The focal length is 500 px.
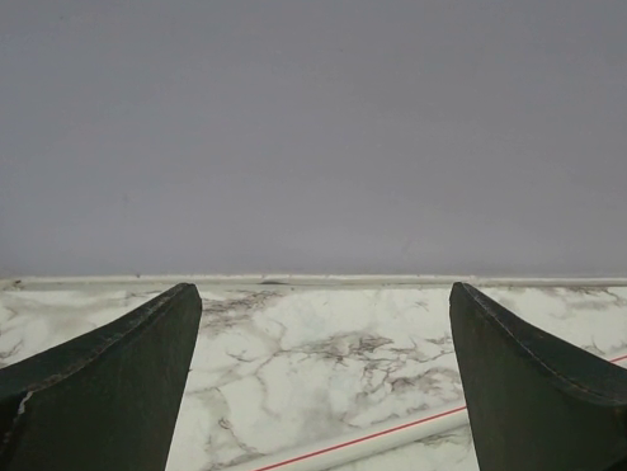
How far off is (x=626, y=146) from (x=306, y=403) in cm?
41.0

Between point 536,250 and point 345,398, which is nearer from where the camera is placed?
point 345,398

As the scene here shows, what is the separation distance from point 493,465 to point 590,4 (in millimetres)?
372

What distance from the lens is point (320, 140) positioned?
44.6 cm

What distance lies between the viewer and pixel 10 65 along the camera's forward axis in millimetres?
377

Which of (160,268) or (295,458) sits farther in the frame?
(160,268)

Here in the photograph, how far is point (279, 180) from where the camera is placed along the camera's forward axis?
48.3cm

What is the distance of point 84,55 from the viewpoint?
1.221ft

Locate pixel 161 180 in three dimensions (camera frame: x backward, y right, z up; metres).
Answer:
(-0.476, -0.141, 0.051)

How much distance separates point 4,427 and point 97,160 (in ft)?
1.395

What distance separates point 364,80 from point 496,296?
1.171 feet

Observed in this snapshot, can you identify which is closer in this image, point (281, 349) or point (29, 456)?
point (29, 456)

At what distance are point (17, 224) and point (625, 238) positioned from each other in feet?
2.257

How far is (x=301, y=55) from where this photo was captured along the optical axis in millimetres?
378

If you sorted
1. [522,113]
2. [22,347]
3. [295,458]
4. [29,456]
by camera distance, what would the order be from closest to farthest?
[29,456] < [522,113] < [295,458] < [22,347]

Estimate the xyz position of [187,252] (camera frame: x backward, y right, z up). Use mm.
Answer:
(-561, -139, -18)

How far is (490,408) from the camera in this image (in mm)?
107

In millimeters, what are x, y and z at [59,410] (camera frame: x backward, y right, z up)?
(-78, -39, -27)

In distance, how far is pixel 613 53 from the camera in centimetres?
38.6

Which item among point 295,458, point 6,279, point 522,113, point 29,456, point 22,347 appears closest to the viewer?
point 29,456

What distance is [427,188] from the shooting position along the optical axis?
0.501 m

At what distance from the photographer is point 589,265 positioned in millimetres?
637

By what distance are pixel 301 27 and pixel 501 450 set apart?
329 mm
